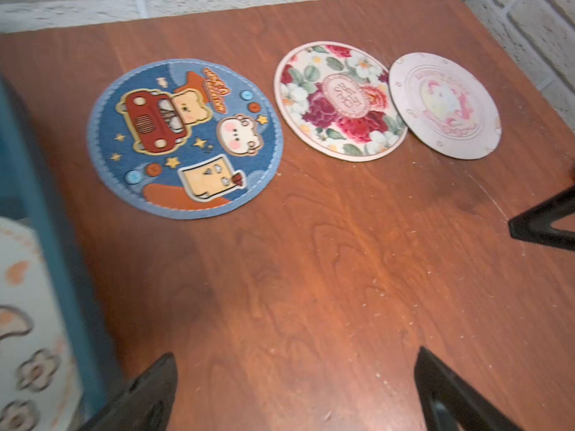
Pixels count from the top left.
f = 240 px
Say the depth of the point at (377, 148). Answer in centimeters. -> 28.5
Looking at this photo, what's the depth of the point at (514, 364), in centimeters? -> 22.2
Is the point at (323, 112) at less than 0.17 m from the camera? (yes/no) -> No
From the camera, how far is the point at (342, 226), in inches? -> 9.6
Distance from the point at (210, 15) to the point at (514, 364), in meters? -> 0.507
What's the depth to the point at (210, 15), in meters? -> 0.324
